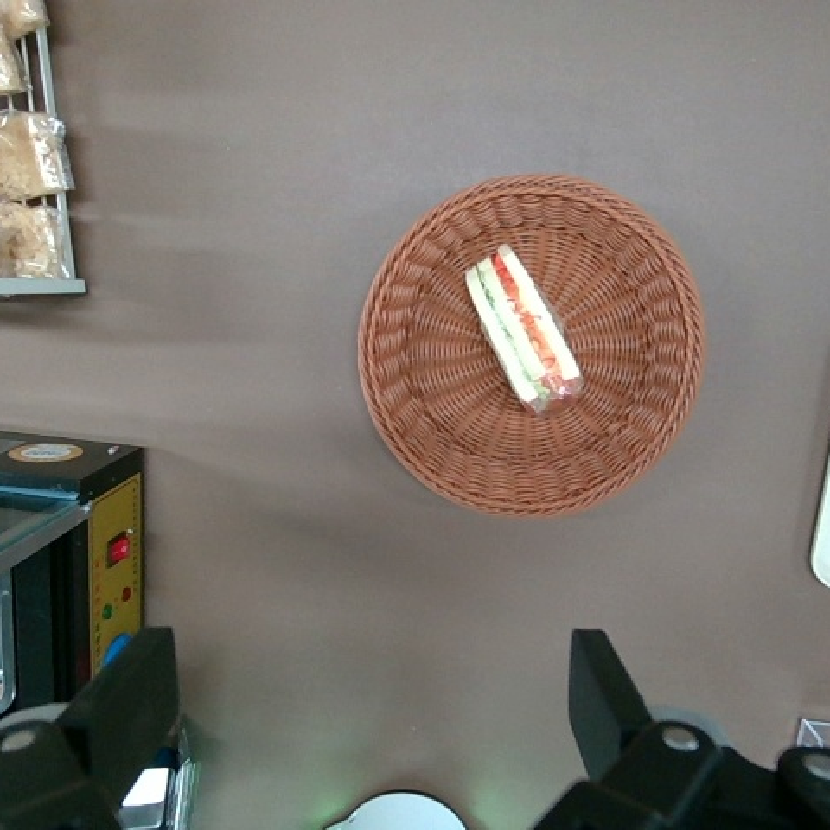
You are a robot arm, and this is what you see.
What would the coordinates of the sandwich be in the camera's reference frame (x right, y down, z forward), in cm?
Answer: [7.6, -7.4, 52.7]
